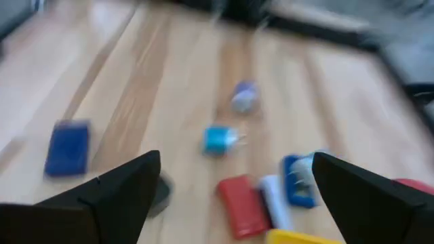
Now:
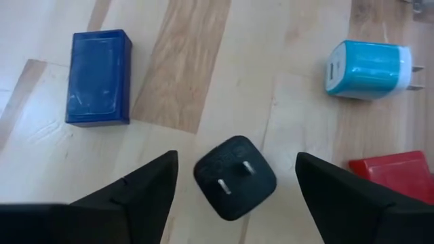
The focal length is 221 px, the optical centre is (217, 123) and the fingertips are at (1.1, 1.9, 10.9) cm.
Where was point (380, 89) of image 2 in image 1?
[222, 148]
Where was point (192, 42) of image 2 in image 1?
[128, 130]
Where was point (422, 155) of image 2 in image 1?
[246, 175]
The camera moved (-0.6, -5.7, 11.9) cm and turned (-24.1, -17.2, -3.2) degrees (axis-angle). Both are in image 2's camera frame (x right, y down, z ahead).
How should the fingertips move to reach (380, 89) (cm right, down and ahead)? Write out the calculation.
Match in image 1: (222, 148)
Lens distortion: small
With the camera's turn undone = (222, 148) rotated by (24.1, 17.2, 3.2) degrees = (295, 53)
Disparity in x = 295 − 380 = -85 px
Pixels from centre = 295 − 217 = 78 px
Depth = (focal length × move right − pixels from centre × move ahead) / disparity = (221 × (-0.6) − 78 × 11.9) / (-85) = (-132.6 − 928.2) / (-85) = -1060.8 / (-85) = 12.5 cm
Right of the camera = (x − centre x) × depth / focal length = (380 − 217) × 12.5 / 221 = 9.2 cm
Down from the camera = (y − centre y) × depth / focal length = (89 − 123) × 12.5 / 221 = -1.9 cm
From the fingertips = (right, down, depth) − fingertips = (9.2, -1.9, 12.5) − (1.1, 1.9, 10.9) = (8.1, -3.8, 1.6) cm
Between the fingers? no
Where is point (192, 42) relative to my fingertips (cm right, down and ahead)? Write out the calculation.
Match in image 1: (128, 130)
Lens distortion: small, but the parallax is too slight for a reliable depth
Estimated depth ≈ 15.8 cm
Right of the camera = (x − centre x) × depth / focal length = (192 − 217) × 15.8 / 221 = -1.8 cm
Down from the camera = (y − centre y) × depth / focal length = (42 − 123) × 15.8 / 221 = -5.8 cm
From the fingertips = (right, down, depth) − fingertips = (-1.8, -5.8, 15.8) − (1.1, 1.9, 10.9) = (-2.9, -7.7, 4.9) cm
Between the fingers? no
